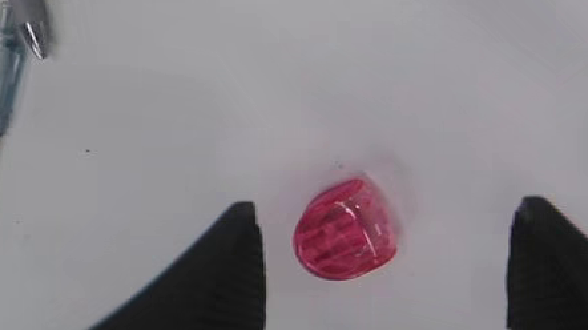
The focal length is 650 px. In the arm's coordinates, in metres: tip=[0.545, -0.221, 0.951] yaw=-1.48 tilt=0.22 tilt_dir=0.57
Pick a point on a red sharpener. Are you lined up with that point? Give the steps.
Red sharpener: at (346, 230)
Where the gripper would land: (414, 54)
Offset right in the image ≈ -0.028 m
Offset up in the image ≈ -0.073 m
Image right, in the arm's axes = (cos(yaw), sin(yaw)) = (cos(-1.48), sin(-1.48)) = (0.091, -0.996)
Image up, in the arm's axes = (-sin(yaw), cos(yaw)) = (0.996, 0.091)
Move = offset right * image right + offset up * image up = -0.028 * (0.091, -0.996) + (-0.073) * (0.996, 0.091) = (-0.075, 0.021) m
Goal = tip + move = (0.545, -0.221) + (-0.075, 0.021) = (0.470, -0.200) m
Length of the move = sqrt((-0.075)^2 + 0.021^2) = 0.078 m
Lined up (within 0.02 m)? 0.078 >= 0.02, so no
